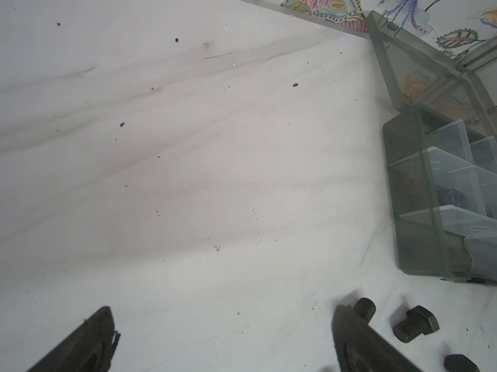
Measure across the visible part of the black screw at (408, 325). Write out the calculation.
Actual span ≈ 4.3 cm
Endpoints: (393, 333), (433, 315)
Span in the image = √((433 - 393)² + (333 - 315)²) = 44 px
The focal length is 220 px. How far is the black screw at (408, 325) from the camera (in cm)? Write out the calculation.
Distance from the camera = focal length × actual span / span in the image = 220 × 4.3 / 44 = 21.5 cm
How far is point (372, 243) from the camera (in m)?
0.255
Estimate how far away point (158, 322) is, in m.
0.161
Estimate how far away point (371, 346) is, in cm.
7.2
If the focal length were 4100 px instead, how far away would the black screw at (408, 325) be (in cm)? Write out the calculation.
Distance from the camera = focal length × actual span / span in the image = 4100 × 4.3 / 44 = 400.7 cm
